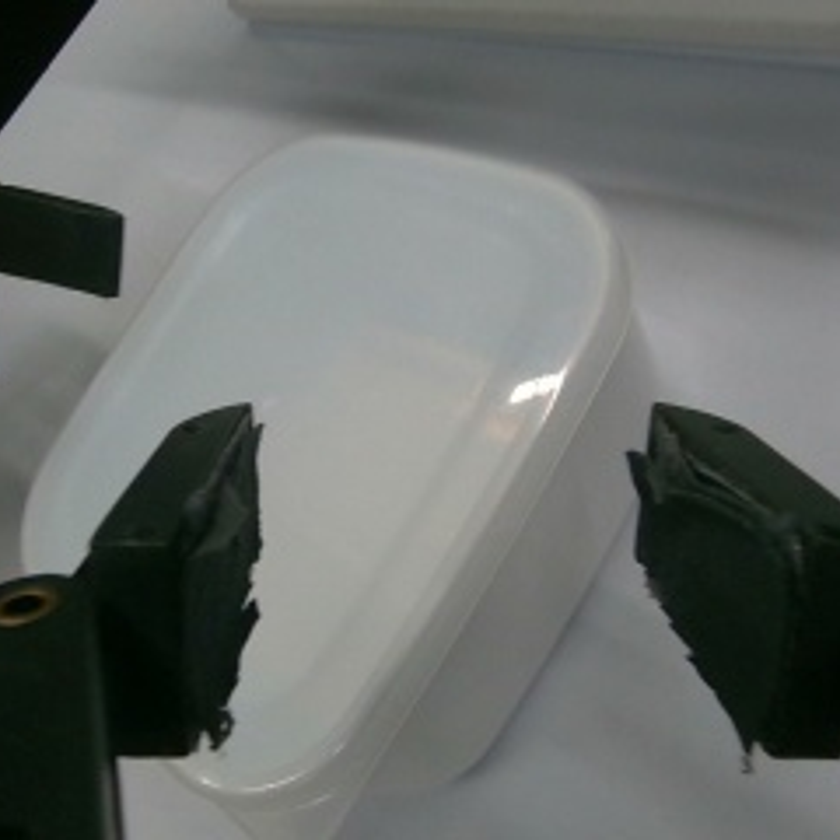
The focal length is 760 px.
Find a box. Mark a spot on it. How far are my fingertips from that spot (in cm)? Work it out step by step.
Where the fingertips would meet: pixel (447, 463), depth: about 11.2 cm
Box: pixel (348, 421), depth: about 13.9 cm
Forward = object depth - fingertip depth = 13.9 - 11.2 = 2.7 cm
Right of the fingertips: about -1.6 cm
Down from the fingertips: about -0.6 cm
Straight-line distance = sqrt(forward^2 + right^2 + down^2) = sqrt(2.7^2 + (-1.6)^2 + (-0.6)^2) = 3.2 cm
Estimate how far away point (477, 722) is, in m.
0.17
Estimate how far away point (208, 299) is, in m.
0.17
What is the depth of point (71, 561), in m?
0.16
